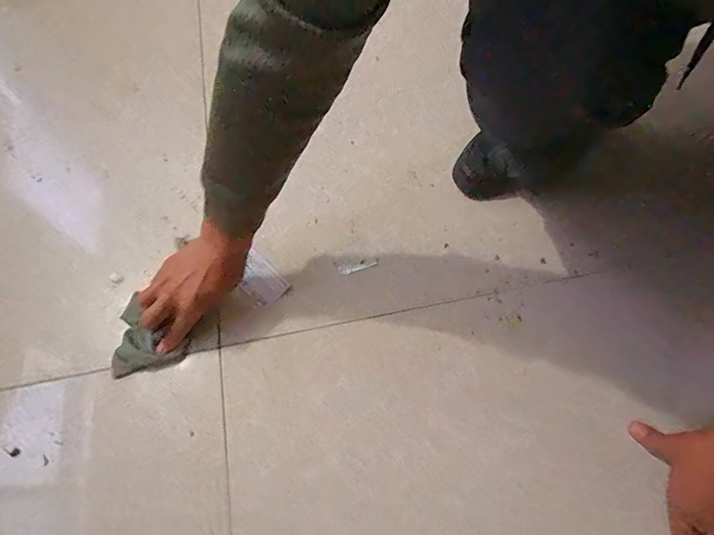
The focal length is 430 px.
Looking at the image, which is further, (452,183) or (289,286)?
(452,183)

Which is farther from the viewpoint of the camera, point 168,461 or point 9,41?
point 9,41

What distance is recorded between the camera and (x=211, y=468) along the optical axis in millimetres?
495

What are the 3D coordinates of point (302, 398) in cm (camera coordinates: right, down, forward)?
(-6.8, 16.2, 53.3)

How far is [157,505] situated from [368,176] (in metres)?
0.52

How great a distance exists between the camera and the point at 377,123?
70.0 cm

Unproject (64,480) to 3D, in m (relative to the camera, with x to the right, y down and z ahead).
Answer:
(-0.340, 0.248, 0.499)

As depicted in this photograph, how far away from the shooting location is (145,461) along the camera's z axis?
509 millimetres

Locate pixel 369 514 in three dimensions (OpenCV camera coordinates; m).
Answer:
(0.014, 0.279, 0.486)

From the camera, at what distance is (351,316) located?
0.57 m

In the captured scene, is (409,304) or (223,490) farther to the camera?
(409,304)

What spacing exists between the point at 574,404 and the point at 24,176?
86.8 cm

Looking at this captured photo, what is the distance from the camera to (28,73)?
2.820 ft

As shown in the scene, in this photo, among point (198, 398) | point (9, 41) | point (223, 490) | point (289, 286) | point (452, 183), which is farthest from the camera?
point (9, 41)

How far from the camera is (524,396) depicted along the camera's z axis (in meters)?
0.54

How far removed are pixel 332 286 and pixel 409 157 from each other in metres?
0.25

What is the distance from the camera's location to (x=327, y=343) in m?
0.56

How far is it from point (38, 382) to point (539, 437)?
2.070ft

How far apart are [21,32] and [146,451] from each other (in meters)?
0.96

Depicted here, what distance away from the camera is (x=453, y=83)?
69.9 centimetres

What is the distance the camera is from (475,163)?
67.4cm

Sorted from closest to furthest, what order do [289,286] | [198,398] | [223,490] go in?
[223,490], [198,398], [289,286]

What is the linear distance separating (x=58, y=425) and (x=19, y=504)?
0.283ft
